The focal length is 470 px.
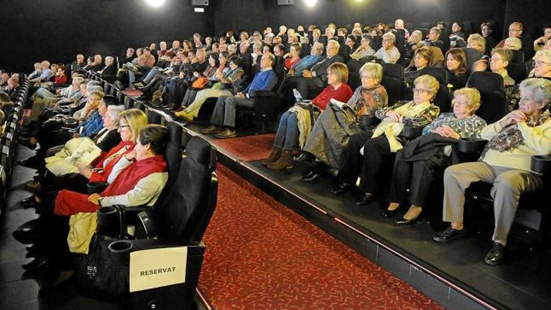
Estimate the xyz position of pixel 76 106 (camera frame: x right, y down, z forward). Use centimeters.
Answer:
(-228, -55, 539)

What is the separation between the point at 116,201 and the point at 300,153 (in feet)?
6.89

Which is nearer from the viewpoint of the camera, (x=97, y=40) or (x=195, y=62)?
(x=195, y=62)

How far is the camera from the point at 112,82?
9.61m

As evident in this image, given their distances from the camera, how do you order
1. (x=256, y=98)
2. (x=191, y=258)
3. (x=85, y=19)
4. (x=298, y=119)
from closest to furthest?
(x=191, y=258) → (x=298, y=119) → (x=256, y=98) → (x=85, y=19)

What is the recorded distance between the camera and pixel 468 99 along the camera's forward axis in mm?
2797

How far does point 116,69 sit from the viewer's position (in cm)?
1031

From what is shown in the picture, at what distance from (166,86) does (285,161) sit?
4259 millimetres

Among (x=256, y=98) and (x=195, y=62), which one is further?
(x=195, y=62)

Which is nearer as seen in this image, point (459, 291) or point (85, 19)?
point (459, 291)

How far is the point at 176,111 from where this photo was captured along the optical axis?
6992 mm

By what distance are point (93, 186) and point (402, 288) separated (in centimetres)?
168

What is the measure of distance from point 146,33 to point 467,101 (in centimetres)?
1224

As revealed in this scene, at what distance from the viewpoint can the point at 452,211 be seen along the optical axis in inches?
102

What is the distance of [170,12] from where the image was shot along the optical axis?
13.8m

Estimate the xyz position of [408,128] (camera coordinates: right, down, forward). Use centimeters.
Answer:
(83, -17, 293)

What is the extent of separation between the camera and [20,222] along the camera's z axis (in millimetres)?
3381

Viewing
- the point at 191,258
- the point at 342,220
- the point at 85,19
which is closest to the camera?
the point at 191,258

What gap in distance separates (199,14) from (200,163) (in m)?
13.0

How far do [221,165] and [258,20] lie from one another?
9.34 metres

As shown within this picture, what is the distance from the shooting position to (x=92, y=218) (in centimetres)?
234

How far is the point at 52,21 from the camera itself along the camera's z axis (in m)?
12.4

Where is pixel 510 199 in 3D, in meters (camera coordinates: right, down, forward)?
(1.15, 0.22, 2.31)
